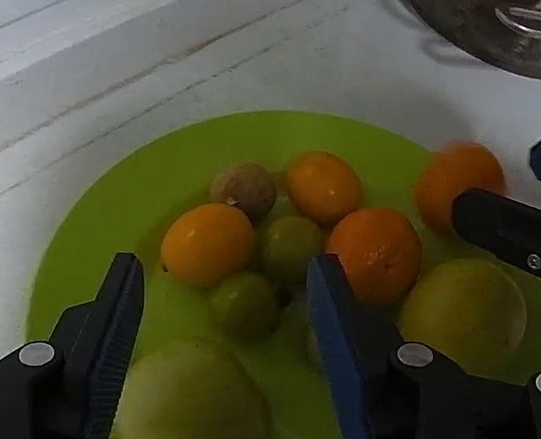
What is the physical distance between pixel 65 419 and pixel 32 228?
0.167 metres

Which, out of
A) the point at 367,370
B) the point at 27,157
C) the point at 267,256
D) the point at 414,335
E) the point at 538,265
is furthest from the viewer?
the point at 27,157

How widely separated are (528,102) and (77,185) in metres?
0.313

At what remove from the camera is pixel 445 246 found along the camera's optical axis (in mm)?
203

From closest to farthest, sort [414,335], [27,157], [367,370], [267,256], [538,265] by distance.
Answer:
[367,370] → [538,265] → [414,335] → [267,256] → [27,157]

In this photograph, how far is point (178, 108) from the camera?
0.269m

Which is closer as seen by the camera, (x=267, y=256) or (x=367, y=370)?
(x=367, y=370)

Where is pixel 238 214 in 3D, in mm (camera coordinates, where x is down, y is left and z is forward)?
(-2, 13, 192)

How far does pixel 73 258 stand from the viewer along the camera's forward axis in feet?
0.608

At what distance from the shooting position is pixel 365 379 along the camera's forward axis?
0.264 feet

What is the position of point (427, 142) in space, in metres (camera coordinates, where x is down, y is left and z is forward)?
(-0.044, -0.097, 0.276)

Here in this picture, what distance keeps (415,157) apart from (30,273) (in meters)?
0.198

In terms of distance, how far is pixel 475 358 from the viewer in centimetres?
15.7

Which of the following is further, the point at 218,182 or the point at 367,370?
the point at 218,182

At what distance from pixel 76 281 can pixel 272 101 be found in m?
0.161

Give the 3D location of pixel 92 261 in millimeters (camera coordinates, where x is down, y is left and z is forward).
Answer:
(19, 73, 187)

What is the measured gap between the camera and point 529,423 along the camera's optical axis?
0.223ft

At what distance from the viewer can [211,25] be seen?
299 mm

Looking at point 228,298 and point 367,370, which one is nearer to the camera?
point 367,370

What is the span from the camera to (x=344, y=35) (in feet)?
1.093

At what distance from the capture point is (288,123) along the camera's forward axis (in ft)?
0.796

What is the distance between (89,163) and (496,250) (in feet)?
0.653

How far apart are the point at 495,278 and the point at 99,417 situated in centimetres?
14.2
